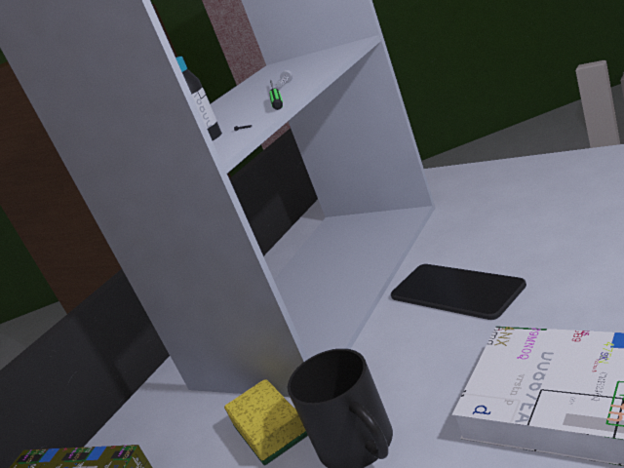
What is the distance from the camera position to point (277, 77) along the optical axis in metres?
0.906

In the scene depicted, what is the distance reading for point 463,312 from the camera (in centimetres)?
76.3

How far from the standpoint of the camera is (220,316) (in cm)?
72.4

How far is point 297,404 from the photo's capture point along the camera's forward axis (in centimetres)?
59.8

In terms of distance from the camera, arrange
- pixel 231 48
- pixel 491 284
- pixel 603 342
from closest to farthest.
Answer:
pixel 603 342 < pixel 491 284 < pixel 231 48

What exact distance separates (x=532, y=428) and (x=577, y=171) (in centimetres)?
54.1

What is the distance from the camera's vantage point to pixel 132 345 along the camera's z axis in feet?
3.017

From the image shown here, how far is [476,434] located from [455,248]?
1.176 feet

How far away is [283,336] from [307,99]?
0.877ft

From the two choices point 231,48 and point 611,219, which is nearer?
point 611,219

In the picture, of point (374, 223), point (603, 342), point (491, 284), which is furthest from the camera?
point (374, 223)

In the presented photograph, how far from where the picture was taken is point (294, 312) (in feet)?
2.921

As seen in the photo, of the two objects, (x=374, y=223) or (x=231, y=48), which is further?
(x=231, y=48)

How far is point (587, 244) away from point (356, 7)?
0.439 m

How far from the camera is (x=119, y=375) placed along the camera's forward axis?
899 mm

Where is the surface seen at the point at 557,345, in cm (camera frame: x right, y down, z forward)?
(23.1, 10.5, 62.1)

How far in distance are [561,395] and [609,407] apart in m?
0.041

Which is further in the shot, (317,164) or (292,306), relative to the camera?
(317,164)

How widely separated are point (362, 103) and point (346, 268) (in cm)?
24.9

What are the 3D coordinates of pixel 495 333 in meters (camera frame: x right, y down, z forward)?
(0.186, 0.101, 0.668)

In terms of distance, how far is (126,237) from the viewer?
0.724 meters

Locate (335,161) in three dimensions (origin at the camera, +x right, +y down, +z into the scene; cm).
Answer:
(3.8, -11.7, 106.4)

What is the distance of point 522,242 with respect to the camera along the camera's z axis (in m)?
0.861
